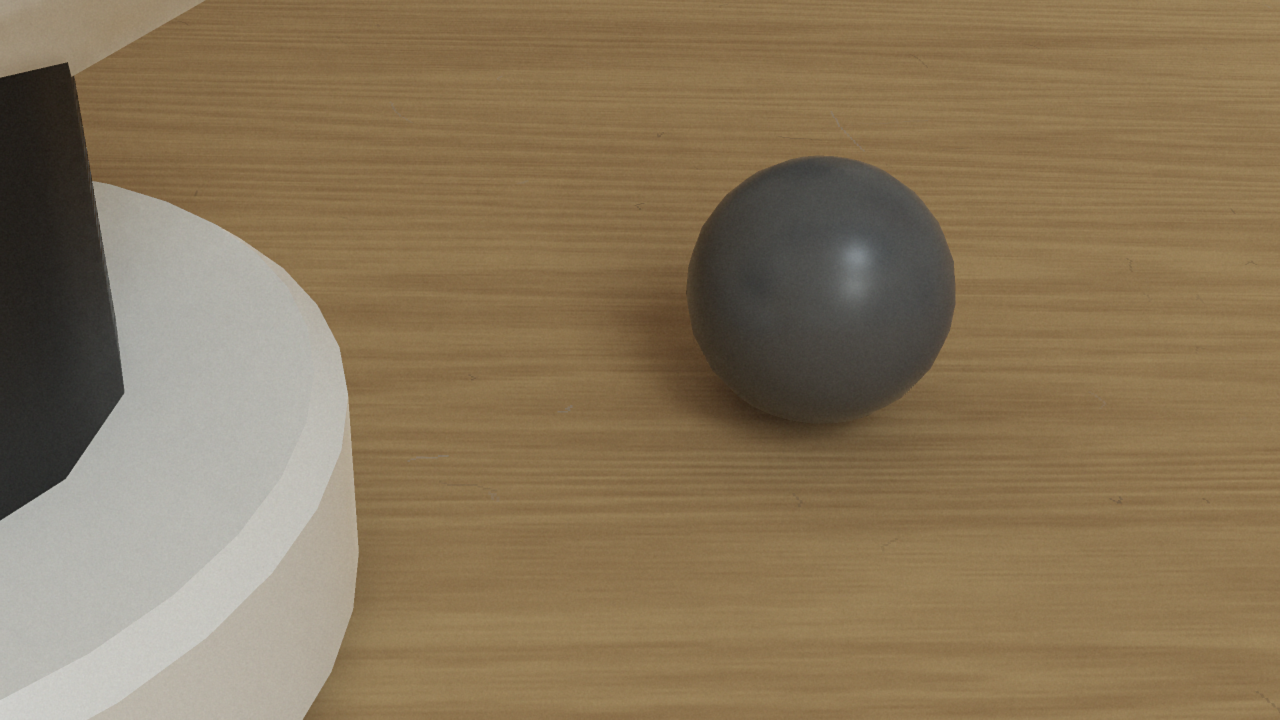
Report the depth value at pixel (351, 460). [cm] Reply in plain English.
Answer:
It's 19.7 cm away.
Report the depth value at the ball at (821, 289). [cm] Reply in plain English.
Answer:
It's 21.8 cm away.
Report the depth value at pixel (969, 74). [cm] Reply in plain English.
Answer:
It's 36.9 cm away.
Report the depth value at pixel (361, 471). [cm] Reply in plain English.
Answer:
It's 22.8 cm away.
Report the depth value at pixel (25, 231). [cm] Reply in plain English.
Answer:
It's 15.4 cm away.
